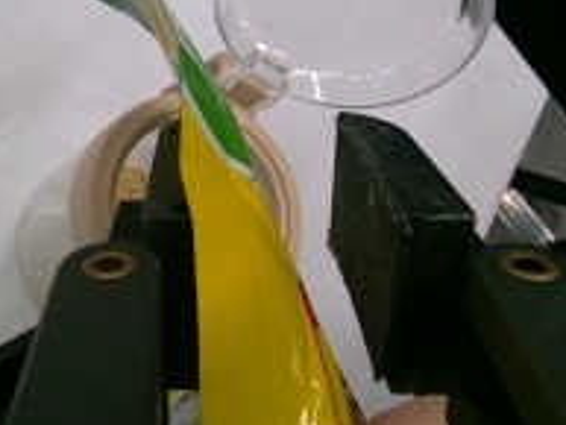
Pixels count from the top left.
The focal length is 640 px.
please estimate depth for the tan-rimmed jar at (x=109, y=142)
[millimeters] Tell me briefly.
The tan-rimmed jar at (x=109, y=142) has a depth from the camera of 193 mm.

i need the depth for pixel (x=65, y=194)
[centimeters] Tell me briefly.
The z-distance from the camera to pixel (x=65, y=194) is 27.2 cm.

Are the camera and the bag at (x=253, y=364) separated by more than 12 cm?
No.

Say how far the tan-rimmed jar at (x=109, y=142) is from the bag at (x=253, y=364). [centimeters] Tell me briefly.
From the tan-rimmed jar at (x=109, y=142) to the bag at (x=253, y=364) it is 13.6 cm.

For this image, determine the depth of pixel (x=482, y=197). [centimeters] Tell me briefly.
The depth of pixel (x=482, y=197) is 43.4 cm.

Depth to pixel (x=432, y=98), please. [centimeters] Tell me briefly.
The depth of pixel (x=432, y=98) is 42.5 cm.

